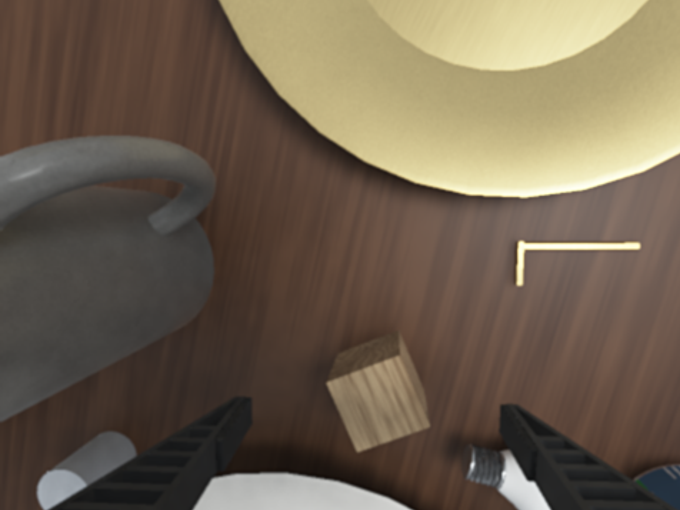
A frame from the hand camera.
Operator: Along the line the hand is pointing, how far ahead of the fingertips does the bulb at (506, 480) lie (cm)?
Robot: Approx. 2.5 cm
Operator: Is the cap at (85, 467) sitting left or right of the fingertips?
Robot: Left
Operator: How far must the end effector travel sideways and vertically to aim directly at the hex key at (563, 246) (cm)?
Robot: Right 7.7 cm, up 5.1 cm
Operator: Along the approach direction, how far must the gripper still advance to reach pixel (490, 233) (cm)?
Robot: Approx. 4.6 cm
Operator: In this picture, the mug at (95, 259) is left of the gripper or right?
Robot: Left
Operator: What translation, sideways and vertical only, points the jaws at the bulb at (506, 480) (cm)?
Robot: Right 5.2 cm, down 4.1 cm
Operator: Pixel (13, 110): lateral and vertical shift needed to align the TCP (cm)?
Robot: Left 16.3 cm, up 11.1 cm
